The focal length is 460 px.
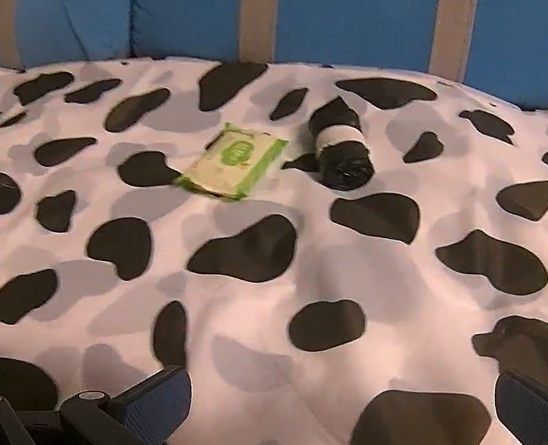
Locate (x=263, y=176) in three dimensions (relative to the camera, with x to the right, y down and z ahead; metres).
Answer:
(-0.010, -0.041, 0.414)

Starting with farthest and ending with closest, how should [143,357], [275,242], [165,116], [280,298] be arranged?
[165,116], [275,242], [280,298], [143,357]

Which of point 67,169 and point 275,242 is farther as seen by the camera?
point 67,169

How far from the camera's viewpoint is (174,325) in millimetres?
289

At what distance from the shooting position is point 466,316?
271 millimetres

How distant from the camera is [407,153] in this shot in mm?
399

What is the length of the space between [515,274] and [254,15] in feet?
1.323

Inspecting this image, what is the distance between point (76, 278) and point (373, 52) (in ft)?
1.273

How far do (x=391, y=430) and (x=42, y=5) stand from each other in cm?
65.6

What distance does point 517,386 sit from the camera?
0.102 metres

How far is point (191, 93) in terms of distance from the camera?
1.713 ft

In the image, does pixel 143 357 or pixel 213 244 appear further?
pixel 213 244

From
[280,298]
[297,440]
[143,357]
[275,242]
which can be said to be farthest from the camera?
[275,242]

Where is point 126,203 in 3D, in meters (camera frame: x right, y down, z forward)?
(-0.128, -0.018, 0.391)

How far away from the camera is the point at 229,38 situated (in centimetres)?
53.5

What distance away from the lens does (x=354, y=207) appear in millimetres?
362

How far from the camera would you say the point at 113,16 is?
565mm

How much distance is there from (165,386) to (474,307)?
0.231 meters

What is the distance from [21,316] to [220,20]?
1.307 feet

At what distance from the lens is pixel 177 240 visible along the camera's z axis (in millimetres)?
351

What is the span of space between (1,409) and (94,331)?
0.222m

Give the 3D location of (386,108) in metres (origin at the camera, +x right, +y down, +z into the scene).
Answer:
(0.109, -0.115, 0.448)

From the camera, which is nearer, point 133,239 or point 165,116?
point 133,239
